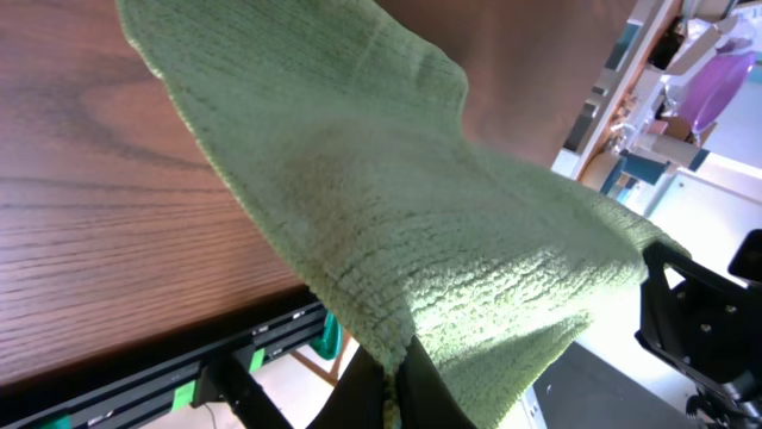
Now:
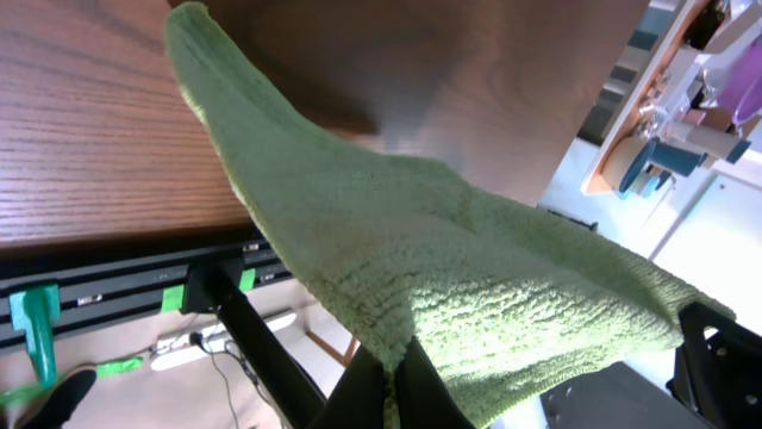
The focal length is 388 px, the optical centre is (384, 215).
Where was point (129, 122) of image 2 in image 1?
[141, 238]
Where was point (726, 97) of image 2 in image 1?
[686, 109]
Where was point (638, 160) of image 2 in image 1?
[612, 176]
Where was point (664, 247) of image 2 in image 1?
hidden
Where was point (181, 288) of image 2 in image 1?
[193, 384]
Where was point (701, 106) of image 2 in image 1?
[663, 116]
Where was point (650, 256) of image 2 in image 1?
hidden
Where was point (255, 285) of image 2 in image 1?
[264, 362]
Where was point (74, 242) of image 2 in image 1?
[82, 361]
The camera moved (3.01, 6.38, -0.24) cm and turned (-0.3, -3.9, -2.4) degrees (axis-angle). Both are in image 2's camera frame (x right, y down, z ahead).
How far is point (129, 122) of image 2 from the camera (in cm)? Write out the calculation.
Same point in image 1: (141, 238)
Lens distortion: small
With the camera's turn undone = (141, 238) rotated by (0.3, 3.9, 2.4) degrees = (176, 226)
Disparity in y = 226 - 122 = 104 px
Pixels from centre = 226 - 215 = 11 px
Depth = (focal length · move down - pixels from centre · move ahead) / disparity = (388 · 6.38 - 11 · (-0.24)) / 104 = (2475.44 - (-2.64)) / 104 = 2478.08 / 104 = 23.8 cm
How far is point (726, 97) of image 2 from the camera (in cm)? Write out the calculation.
Same point in image 1: (686, 109)
Lens distortion: small
With the camera's turn undone = (686, 109) rotated by (0.3, 3.9, 2.4) degrees = (736, 115)
Disparity in y = 115 - 97 = 18 px
Pixels from centre = 115 - 215 = -100 px
Depth = (focal length · move down - pixels from centre · move ahead) / disparity = (388 · 6.38 - (-100) · (-0.24)) / 18 = (2475.44 - 24) / 18 = 2451.44 / 18 = 136.2 cm
